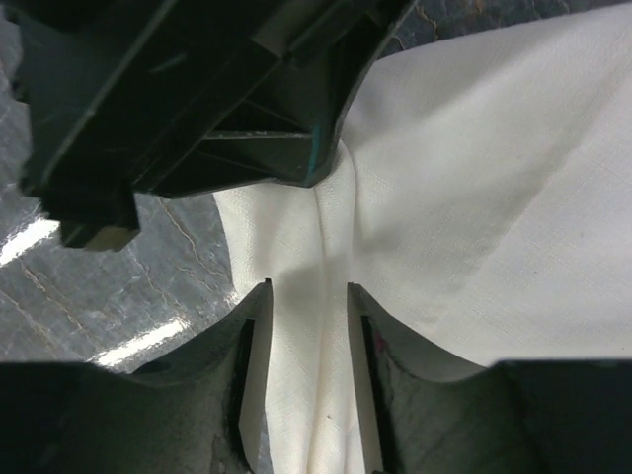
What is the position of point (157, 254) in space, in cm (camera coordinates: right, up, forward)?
(-7.8, -0.8, 19.2)

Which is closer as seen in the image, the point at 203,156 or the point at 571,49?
the point at 203,156

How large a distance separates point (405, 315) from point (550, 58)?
11.8 centimetres

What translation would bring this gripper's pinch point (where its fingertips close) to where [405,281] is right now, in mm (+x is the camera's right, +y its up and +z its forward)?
(43, 1, 26)

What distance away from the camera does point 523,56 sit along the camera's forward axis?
14.0 cm

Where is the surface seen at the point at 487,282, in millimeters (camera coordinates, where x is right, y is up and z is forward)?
(76, -20, 169)

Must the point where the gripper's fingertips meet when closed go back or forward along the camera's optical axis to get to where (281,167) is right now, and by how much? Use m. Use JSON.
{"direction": "back", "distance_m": 0.021}

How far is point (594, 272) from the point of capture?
0.525 feet

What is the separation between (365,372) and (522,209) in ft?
0.338

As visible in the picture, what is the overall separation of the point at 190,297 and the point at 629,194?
19.8cm

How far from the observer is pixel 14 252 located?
0.207 m

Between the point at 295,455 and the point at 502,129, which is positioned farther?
the point at 295,455

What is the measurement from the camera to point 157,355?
0.698 feet

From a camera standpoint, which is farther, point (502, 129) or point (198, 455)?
point (502, 129)

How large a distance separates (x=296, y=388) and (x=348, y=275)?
0.183 ft

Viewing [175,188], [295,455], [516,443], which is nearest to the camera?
[516,443]

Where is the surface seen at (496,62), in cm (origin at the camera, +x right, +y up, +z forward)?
(6.7, 6.5, 14.2)

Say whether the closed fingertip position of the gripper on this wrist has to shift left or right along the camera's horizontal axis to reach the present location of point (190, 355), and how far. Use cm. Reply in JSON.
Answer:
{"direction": "left", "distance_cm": 2.4}

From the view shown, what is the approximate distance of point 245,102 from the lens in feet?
0.312

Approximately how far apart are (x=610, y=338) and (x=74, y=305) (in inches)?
10.49

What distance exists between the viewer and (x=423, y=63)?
0.479 feet

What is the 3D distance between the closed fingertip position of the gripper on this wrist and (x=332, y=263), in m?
0.023

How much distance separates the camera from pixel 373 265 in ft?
0.574

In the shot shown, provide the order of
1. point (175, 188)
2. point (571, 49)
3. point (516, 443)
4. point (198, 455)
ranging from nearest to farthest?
point (516, 443)
point (198, 455)
point (175, 188)
point (571, 49)

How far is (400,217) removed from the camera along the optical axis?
16.6 cm

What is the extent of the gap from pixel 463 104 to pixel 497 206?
0.044 m

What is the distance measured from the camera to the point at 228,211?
164 millimetres
